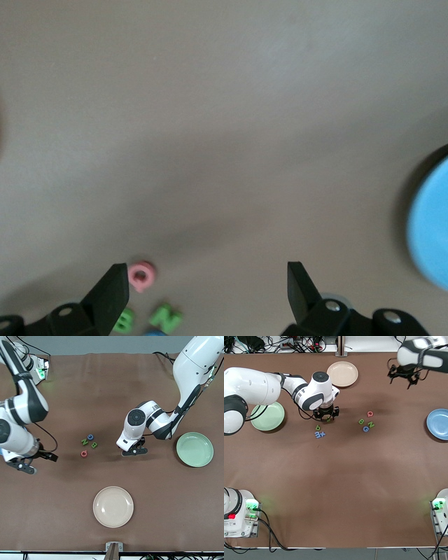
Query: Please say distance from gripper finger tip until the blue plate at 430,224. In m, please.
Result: 0.288 m.
